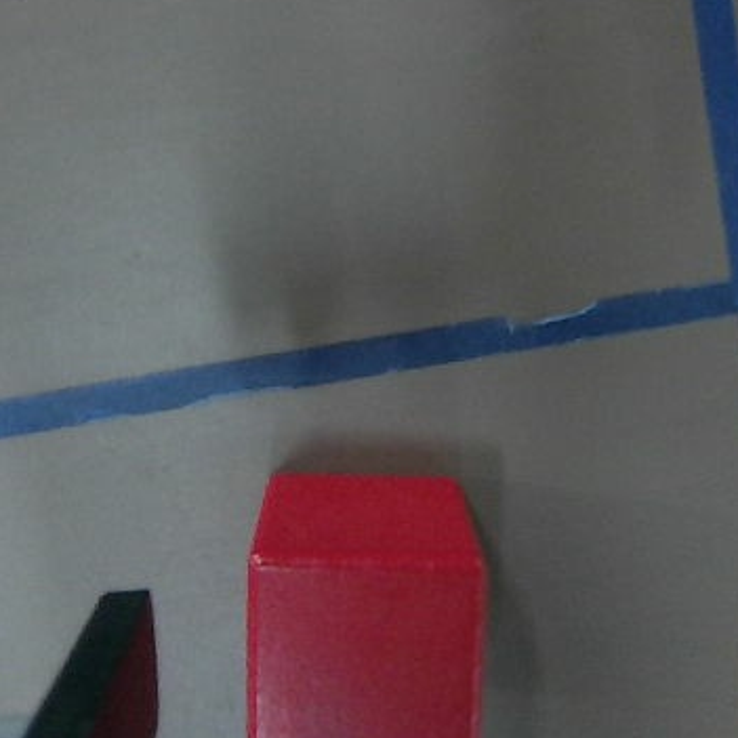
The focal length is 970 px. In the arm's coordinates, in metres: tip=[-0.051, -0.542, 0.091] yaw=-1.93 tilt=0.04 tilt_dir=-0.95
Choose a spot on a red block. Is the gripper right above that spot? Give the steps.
Red block: pixel (366, 575)
Spot straight below the gripper: (415, 458)
Offset right in the image: about -0.012 m
Offset up in the image: about -0.010 m
Image right, in the arm's axes = (cos(yaw), sin(yaw)) = (cos(-1.93), sin(-1.93)) = (-0.352, -0.936)
Image up, in the arm's axes = (-sin(yaw), cos(yaw)) = (0.936, -0.352)
Move = offset right * image right + offset up * image up = -0.012 * (-0.352, -0.936) + (-0.010) * (0.936, -0.352) = (-0.005, 0.015) m
Goal = tip + move = (-0.051, -0.542) + (-0.005, 0.015) = (-0.056, -0.527) m
Length of the move = sqrt((-0.005)^2 + 0.015^2) = 0.016 m
Lined up (within 0.02 m)? 0.016 < 0.02, so yes
